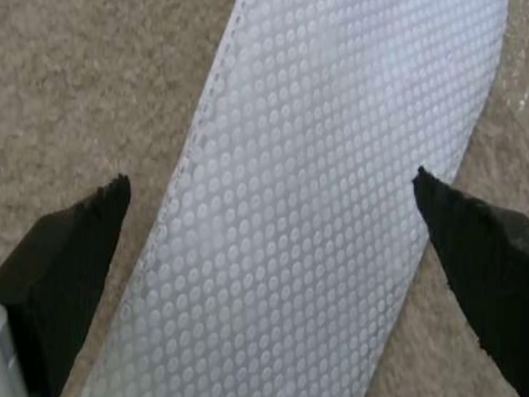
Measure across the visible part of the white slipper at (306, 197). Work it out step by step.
Real size ≈ 10.4 cm
Edges: (184, 149), (425, 244)
Apparent size = √((425 - 184)² + (244 - 149)²) = 259 px
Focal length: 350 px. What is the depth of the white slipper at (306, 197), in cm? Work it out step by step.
Depth = focal length · real size / apparent size = 350 · 10.4 / 259 = 14.1 cm
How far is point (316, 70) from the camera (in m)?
0.14
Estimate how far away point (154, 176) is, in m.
0.14
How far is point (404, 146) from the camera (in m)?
0.14
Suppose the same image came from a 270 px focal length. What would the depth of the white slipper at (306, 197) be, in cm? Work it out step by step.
Depth = focal length · real size / apparent size = 270 · 10.4 / 259 = 10.8 cm
